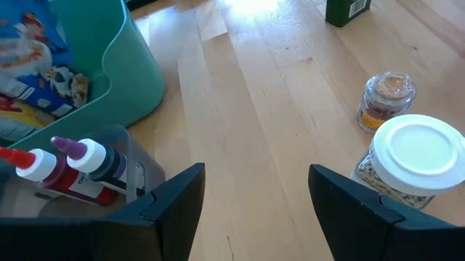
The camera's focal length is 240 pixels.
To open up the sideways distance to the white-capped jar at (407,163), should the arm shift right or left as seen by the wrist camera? Left
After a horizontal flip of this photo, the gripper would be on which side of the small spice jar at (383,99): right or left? Right
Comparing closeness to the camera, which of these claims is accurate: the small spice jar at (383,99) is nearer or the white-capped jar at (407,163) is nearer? The white-capped jar is nearer
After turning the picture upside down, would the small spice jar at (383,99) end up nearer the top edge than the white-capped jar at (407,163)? No
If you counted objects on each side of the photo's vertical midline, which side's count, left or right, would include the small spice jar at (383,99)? Right
